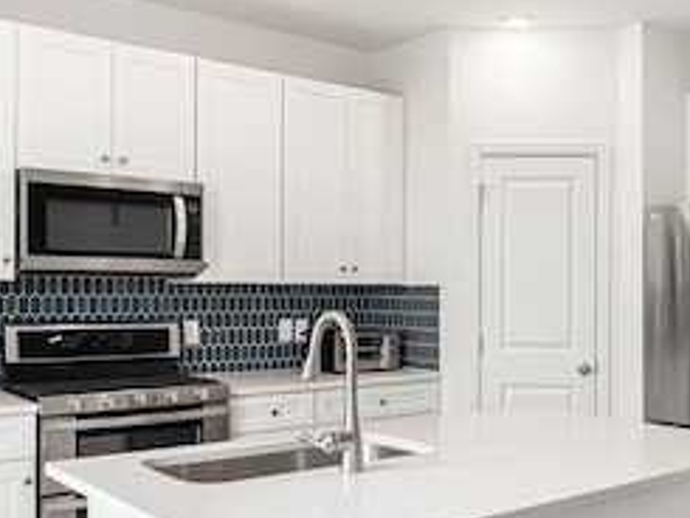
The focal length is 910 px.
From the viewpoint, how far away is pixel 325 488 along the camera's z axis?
2108 millimetres

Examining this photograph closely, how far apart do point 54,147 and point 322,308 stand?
5.71 feet

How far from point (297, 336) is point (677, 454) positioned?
2800 mm

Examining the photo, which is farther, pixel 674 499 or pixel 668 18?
pixel 668 18

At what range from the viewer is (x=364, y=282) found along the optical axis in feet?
16.0

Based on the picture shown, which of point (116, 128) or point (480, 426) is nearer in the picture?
point (480, 426)

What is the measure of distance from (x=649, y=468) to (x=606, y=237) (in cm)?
246

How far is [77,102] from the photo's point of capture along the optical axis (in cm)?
398

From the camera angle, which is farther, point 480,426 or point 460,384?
point 460,384

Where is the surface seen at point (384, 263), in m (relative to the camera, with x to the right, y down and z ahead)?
(0.23, 0.02, 4.93)

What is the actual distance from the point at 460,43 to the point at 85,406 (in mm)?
2537

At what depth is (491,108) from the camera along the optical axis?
15.3 ft

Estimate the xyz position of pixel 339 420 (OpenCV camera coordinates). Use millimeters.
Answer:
(-9, 787, 4452)

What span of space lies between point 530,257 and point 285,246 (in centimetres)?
124

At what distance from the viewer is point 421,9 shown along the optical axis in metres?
4.40

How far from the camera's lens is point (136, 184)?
13.3 feet

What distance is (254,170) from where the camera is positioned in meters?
4.49

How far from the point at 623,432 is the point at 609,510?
409mm

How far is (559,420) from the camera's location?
301 cm

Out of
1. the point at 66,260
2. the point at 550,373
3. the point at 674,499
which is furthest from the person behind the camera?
the point at 550,373

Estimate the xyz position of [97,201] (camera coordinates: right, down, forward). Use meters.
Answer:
(-1.00, -0.24, 3.97)

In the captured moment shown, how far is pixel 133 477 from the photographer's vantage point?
222cm

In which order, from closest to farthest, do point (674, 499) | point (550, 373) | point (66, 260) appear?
point (674, 499), point (66, 260), point (550, 373)
